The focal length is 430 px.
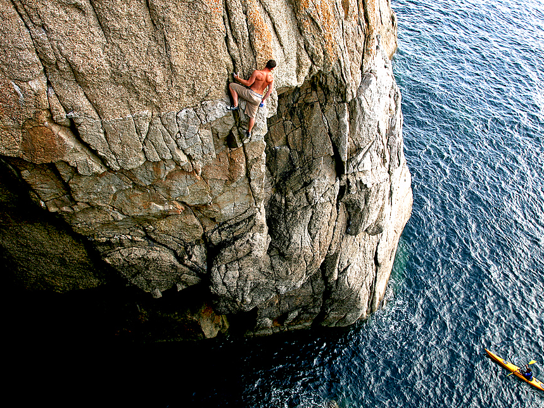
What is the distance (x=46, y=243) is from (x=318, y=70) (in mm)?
16293

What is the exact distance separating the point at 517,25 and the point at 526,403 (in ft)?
165

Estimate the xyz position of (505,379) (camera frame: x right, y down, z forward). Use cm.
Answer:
(1522, 1148, 2778)

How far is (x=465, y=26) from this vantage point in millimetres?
56320

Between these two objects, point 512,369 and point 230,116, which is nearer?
point 230,116

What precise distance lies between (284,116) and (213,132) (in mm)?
4274

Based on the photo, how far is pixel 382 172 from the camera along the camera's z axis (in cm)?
2675

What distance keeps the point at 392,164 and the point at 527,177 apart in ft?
61.7

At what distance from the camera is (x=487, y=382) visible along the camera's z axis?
90.9ft

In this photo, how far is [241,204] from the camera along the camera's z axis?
75.4 ft

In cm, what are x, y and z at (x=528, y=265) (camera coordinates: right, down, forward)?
(2034, 484, 3360)

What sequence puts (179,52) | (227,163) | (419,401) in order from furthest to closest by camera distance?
(419,401) > (227,163) > (179,52)

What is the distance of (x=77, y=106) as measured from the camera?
58.0 ft

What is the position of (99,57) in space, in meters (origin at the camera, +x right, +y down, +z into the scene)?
(-6.70, -5.69, 17.08)

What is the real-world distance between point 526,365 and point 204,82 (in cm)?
2747

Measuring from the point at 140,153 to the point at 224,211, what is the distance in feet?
18.0

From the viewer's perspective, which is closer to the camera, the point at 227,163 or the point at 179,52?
the point at 179,52

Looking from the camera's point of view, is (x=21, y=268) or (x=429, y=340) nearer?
(x=21, y=268)

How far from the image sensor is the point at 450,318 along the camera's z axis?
101 feet

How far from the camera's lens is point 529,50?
53072 millimetres

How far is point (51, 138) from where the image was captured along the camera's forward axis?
17.9 m

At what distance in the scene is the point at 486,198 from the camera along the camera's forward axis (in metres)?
37.7

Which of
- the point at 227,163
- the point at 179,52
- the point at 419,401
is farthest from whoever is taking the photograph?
the point at 419,401
